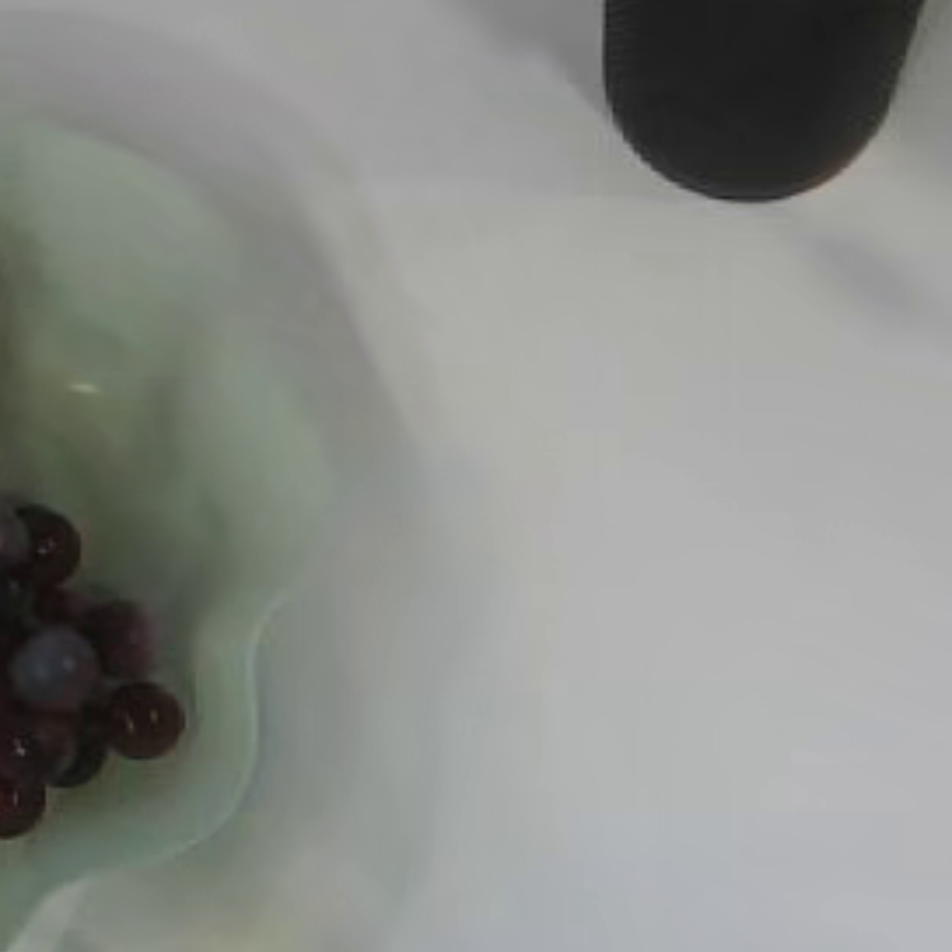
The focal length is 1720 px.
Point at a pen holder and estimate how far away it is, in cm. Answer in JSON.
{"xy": [750, 75], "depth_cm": 40.8}
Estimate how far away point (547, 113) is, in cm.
47.4
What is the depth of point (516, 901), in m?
0.436
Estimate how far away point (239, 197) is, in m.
0.470
